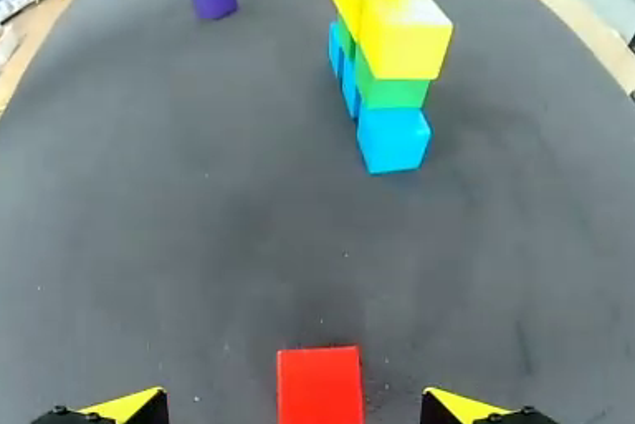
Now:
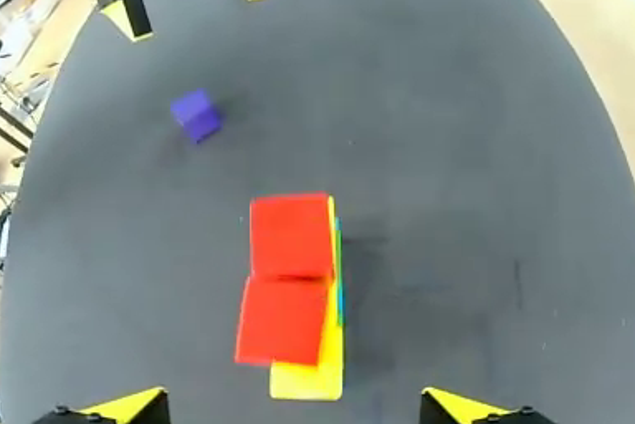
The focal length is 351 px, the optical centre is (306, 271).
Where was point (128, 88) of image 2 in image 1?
[135, 8]
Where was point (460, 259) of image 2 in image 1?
[483, 72]
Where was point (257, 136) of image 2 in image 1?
[274, 10]
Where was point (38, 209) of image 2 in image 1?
[31, 105]
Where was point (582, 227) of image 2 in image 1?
[570, 70]
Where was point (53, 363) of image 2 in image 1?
[24, 235]
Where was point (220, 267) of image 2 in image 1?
[254, 82]
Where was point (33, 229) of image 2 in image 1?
[22, 121]
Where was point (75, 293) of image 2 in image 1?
[68, 150]
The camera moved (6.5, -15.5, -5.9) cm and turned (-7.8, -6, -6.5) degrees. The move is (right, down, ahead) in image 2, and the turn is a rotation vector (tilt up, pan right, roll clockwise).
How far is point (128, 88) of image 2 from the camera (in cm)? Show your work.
Match in image 1: (135, 8)
Lens distortion: too large to triangulate
Estimated depth ≈ 31.0 cm
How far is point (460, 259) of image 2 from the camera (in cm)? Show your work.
Match in image 1: (483, 72)
Lens distortion: too large to triangulate
Estimated depth ≈ 23.6 cm
